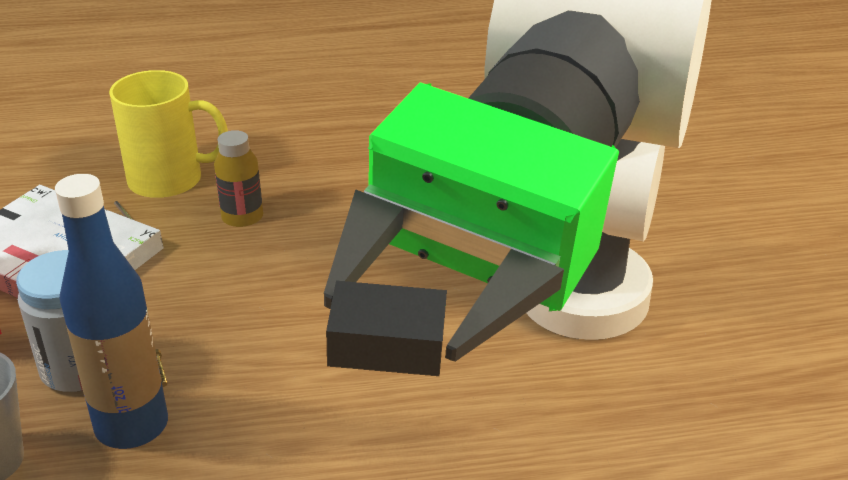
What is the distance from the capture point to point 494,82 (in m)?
0.488

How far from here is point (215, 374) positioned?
932 millimetres

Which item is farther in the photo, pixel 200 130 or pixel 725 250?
pixel 200 130

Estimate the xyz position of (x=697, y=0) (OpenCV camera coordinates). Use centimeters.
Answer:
(13.0, -11.4, 51.6)

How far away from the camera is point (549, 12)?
530 mm

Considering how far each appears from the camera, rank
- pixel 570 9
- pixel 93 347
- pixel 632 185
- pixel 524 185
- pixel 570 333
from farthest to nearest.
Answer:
pixel 570 333 > pixel 632 185 > pixel 93 347 > pixel 570 9 > pixel 524 185

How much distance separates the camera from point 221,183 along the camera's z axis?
1.084 meters

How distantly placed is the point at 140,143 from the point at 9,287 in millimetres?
201

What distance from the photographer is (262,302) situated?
101.1 cm

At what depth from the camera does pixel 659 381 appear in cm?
92.4

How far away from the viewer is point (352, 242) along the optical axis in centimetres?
44.2

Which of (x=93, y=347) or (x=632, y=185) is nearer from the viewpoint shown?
(x=93, y=347)

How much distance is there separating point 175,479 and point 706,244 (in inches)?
22.23

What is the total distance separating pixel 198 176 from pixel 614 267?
47.9 centimetres

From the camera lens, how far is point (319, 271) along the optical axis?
1049mm

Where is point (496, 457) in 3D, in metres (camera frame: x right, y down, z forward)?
(0.057, 0.172, 0.854)

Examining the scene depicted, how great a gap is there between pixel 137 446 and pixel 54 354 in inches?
4.08

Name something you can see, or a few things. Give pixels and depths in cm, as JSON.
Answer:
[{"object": "mug", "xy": [159, 132], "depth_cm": 110.9}, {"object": "block", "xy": [386, 328], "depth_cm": 40.2}]
